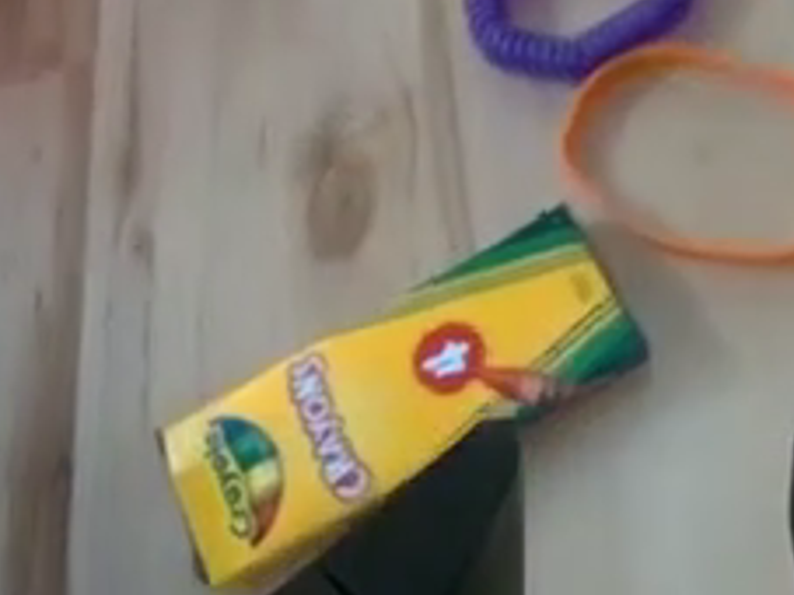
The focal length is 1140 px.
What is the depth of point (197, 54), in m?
0.288
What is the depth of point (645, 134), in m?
0.249
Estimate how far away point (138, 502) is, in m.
0.244
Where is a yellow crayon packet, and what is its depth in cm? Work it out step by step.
Pixel: (400, 397)
Edges: (185, 520), (605, 276)
Size in the image = sqrt((605 - 185)^2 + (520 - 276)^2) = 486 px
Physical size ≈ 9.7 cm
Depth = focal length * physical size / size in the image = 1140 * 9.7 / 486 = 22.8 cm
